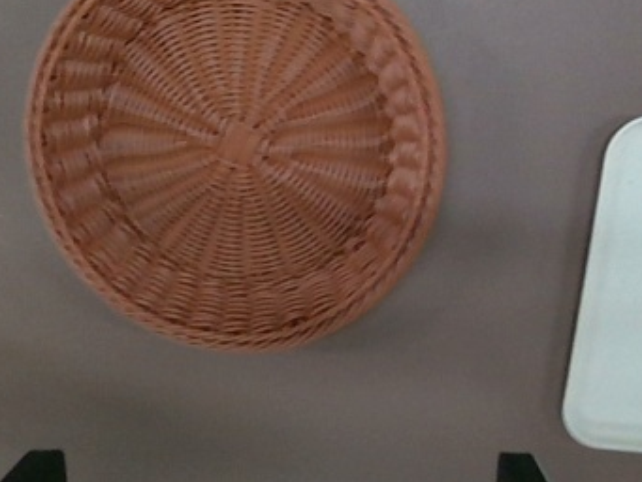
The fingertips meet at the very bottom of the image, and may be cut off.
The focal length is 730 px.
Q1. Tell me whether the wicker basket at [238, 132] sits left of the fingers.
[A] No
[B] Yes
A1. B

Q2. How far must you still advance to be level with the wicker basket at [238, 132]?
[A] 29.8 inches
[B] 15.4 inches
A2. B

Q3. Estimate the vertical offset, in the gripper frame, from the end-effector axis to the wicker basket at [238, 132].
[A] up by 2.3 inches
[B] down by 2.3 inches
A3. A

